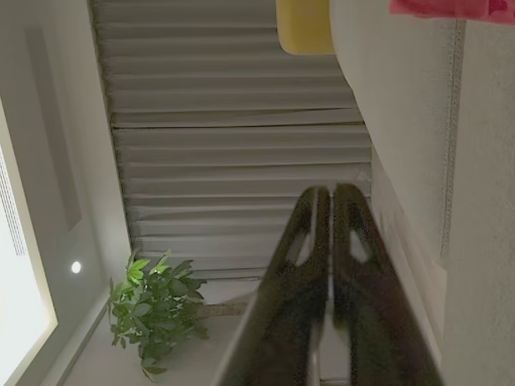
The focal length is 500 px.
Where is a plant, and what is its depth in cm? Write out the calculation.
Location: (152, 304)
Edges: (113, 342), (195, 278)
Span in the image = sqrt((195 - 113)**2 + (342 - 278)**2) = 104 px
Actual span ~ 74.0 cm
Distance = focal length * actual span / span in the image = 500 * 74.0 / 104 = 355.8 cm
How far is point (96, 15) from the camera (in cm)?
350.7
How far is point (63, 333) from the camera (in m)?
3.502
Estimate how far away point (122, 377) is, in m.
3.238
